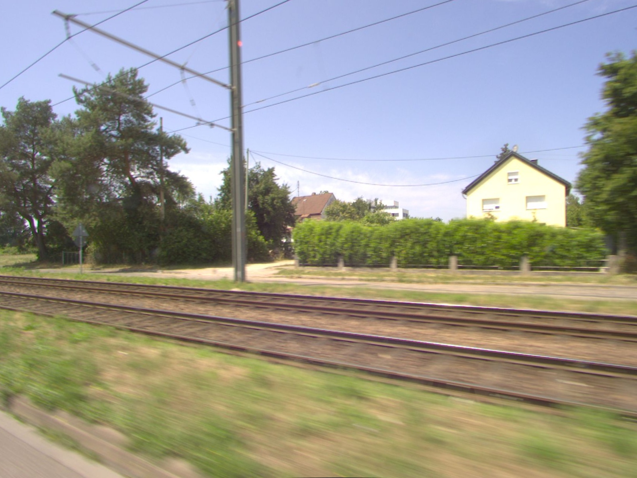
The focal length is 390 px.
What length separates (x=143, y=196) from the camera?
31.9 metres

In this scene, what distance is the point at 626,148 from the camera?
1427 centimetres

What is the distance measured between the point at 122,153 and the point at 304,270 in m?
16.5

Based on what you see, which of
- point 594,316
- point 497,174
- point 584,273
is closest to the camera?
point 594,316

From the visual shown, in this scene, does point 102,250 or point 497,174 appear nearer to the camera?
point 102,250

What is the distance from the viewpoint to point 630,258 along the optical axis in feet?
47.9

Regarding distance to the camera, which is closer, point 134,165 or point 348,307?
point 348,307

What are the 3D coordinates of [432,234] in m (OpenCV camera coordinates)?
(5.56, -0.20, 18.87)

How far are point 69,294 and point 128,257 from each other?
21685 mm

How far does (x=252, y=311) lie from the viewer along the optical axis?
379 inches

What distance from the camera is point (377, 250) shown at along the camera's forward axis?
20547mm

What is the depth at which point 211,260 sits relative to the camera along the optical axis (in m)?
34.1

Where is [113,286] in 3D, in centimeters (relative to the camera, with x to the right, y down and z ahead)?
(-865, 193, 1686)

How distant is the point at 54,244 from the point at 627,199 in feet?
153

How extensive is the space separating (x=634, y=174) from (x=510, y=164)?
1248 inches

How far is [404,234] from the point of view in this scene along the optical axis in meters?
19.7

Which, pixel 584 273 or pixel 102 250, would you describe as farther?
pixel 102 250

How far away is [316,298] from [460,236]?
9.70 metres

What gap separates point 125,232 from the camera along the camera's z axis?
114ft

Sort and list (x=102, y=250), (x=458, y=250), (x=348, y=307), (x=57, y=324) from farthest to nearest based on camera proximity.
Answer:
(x=102, y=250) > (x=458, y=250) > (x=348, y=307) > (x=57, y=324)

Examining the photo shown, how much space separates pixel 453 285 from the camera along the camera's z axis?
1618 cm

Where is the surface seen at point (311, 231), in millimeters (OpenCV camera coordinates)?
(-363, -409, 23114)

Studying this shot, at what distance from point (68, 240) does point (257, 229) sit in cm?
1899
